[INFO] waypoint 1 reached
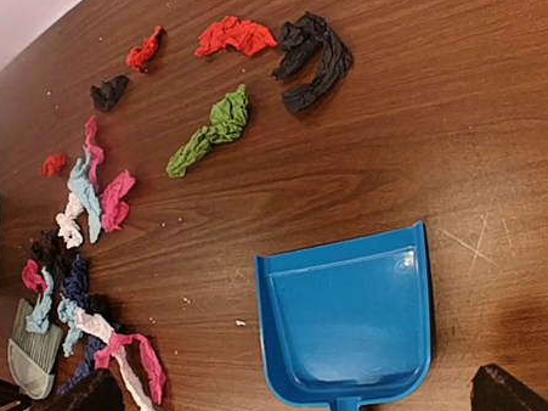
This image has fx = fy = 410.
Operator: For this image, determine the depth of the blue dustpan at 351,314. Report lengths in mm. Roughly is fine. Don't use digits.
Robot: Two hundred seventy-three millimetres.
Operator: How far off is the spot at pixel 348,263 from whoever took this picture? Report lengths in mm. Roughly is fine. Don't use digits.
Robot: Two hundred eighty-one millimetres.
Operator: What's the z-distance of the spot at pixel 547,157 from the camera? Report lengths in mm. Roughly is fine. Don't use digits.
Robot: Two hundred twenty-four millimetres.
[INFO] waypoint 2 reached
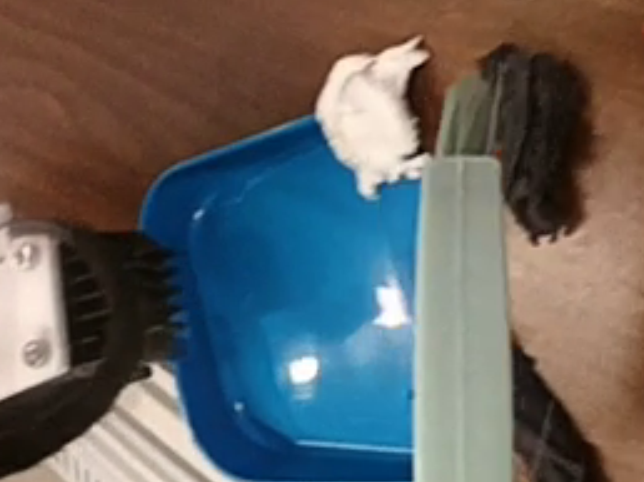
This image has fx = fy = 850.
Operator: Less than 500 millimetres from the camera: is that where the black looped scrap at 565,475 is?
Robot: Yep.
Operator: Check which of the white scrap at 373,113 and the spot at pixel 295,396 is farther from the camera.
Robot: The spot at pixel 295,396.
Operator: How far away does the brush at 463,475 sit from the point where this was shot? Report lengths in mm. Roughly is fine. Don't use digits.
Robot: Eighty-two millimetres.
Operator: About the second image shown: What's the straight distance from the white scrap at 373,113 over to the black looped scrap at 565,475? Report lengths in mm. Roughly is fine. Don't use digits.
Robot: One hundred twenty-two millimetres.
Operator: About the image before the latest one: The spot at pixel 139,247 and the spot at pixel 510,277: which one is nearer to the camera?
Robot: The spot at pixel 510,277.
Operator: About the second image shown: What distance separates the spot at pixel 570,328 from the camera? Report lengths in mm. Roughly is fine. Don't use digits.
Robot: Two hundred thirty-one millimetres.
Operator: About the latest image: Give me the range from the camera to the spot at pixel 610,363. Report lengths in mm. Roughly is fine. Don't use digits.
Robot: Two hundred twenty-four millimetres.
